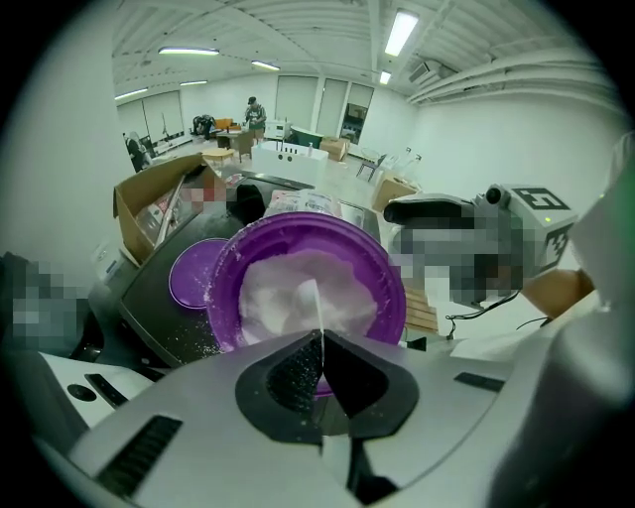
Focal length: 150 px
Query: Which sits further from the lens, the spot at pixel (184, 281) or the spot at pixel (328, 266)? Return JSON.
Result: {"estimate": "spot at pixel (184, 281)"}
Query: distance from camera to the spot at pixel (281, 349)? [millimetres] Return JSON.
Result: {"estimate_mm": 75}
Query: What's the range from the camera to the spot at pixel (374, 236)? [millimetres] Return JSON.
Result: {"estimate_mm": 427}
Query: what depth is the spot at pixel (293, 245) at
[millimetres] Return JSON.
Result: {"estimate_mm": 187}
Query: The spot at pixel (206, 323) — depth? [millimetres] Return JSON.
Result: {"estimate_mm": 208}
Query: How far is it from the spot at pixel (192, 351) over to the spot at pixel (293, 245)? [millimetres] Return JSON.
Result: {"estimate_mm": 238}
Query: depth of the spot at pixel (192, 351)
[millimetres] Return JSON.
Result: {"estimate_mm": 174}
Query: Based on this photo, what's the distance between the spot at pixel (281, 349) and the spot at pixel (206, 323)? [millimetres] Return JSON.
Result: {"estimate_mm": 224}
